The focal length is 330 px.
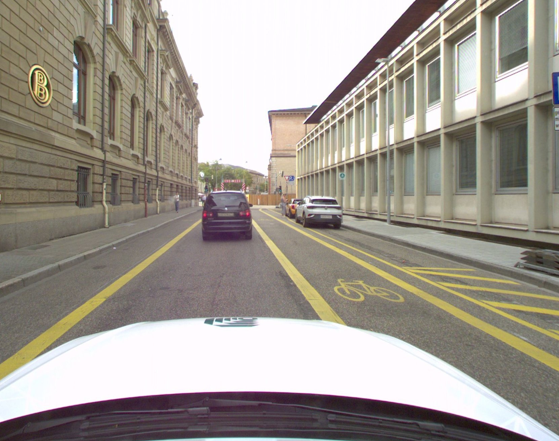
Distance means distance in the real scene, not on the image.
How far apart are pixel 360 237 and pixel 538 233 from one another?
16.2ft

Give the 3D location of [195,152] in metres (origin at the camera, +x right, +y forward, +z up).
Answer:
(-13.03, 47.48, 10.26)

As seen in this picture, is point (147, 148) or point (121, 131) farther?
point (147, 148)

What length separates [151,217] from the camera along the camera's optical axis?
2079 cm

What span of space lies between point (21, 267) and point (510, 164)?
14556 mm

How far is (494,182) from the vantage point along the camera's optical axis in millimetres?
12196

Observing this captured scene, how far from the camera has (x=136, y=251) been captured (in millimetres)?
8977

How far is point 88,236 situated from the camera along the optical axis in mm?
10516

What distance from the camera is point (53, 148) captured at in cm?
935

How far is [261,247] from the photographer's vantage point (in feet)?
31.3

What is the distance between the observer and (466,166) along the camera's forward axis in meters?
14.1

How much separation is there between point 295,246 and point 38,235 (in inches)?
302

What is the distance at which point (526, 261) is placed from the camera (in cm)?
773

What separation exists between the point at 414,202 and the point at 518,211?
576 centimetres

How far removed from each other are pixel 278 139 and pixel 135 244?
56.3 meters

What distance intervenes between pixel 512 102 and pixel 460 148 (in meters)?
3.06

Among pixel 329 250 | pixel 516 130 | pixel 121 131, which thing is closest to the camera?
pixel 329 250

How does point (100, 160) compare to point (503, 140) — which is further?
point (100, 160)

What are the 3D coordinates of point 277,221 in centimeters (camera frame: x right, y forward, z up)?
(-30, 2016, -2)

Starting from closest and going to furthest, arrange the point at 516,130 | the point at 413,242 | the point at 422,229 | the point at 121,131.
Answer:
the point at 413,242 < the point at 516,130 < the point at 422,229 < the point at 121,131

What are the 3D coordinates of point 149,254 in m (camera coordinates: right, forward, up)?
(-3.59, 8.51, -0.92)

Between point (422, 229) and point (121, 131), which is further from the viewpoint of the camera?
point (121, 131)

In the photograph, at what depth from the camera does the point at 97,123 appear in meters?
12.8
